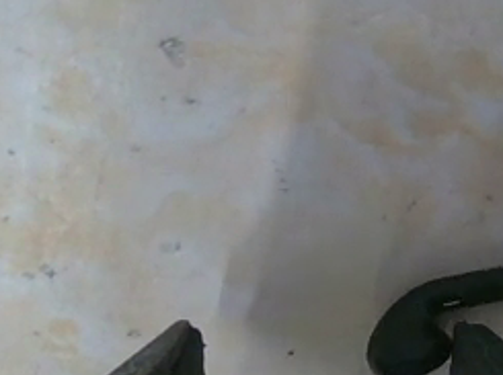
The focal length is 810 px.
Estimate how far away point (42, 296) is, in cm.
16.9
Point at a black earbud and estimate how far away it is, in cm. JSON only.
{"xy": [409, 345], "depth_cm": 15.2}
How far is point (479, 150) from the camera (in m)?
0.143
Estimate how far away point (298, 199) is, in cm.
15.2
